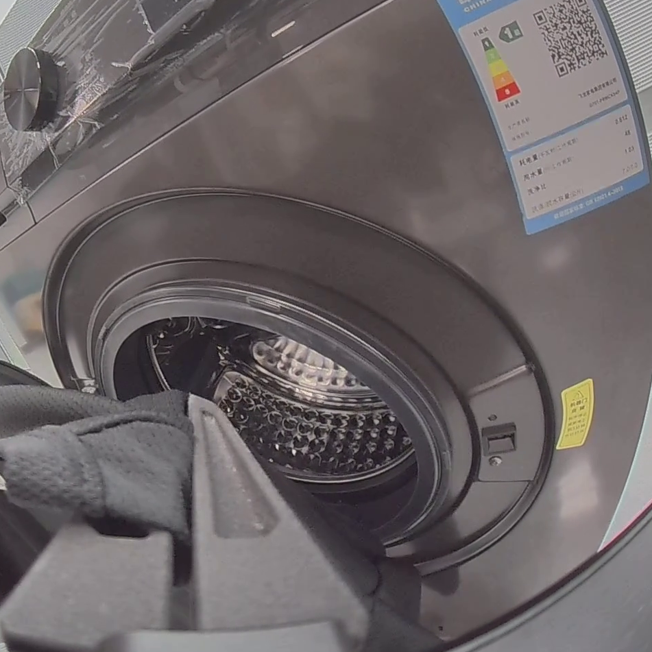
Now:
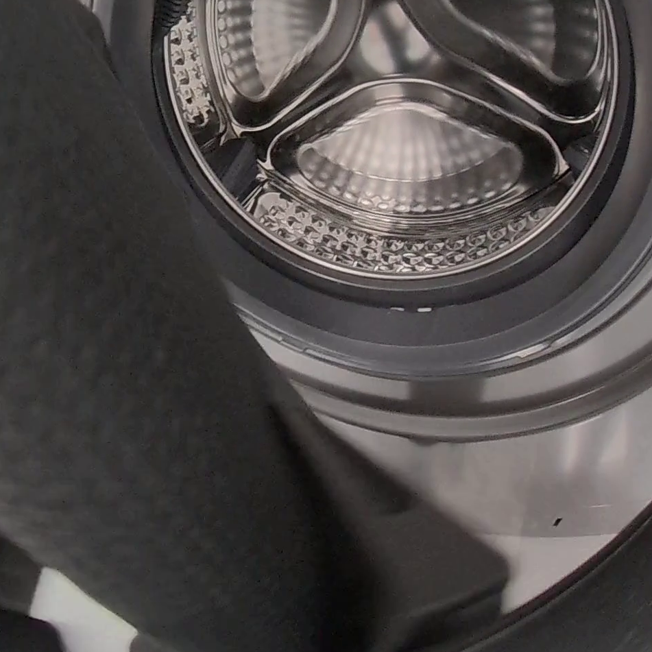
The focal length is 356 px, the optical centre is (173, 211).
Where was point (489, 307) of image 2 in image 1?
[349, 513]
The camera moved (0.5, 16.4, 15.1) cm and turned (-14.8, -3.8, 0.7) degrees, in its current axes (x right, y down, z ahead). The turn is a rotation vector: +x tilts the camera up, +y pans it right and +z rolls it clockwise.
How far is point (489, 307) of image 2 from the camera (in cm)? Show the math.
Same point in image 1: (349, 513)
Lens distortion: too large to triangulate
Estimated depth: about 16.6 cm
